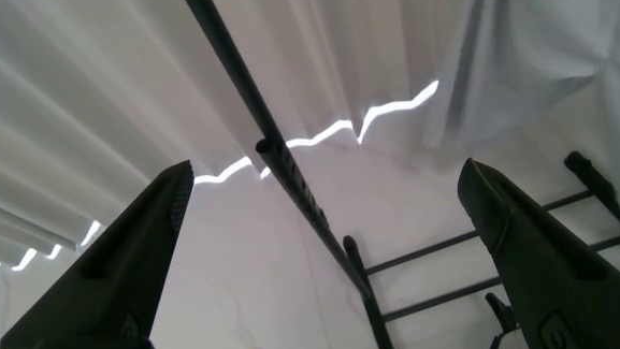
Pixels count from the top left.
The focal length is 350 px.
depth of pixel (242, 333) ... 106.4 cm
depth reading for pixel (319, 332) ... 100.5 cm
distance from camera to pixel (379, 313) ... 97.4 cm
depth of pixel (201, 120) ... 118.2 cm
